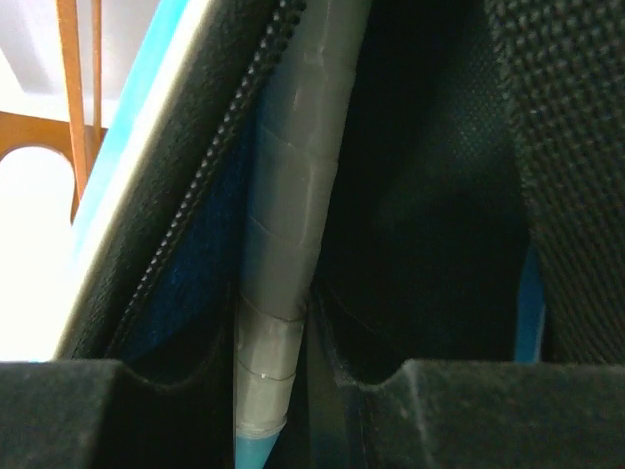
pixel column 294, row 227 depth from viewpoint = 11.9 centimetres
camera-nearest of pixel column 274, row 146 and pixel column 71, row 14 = pixel column 274, row 146
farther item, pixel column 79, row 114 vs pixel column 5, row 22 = pixel column 5, row 22
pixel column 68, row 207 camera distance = 52.6 centimetres
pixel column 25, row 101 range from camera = 52.7 centimetres
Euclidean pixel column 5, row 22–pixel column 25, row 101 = 13.5 centimetres
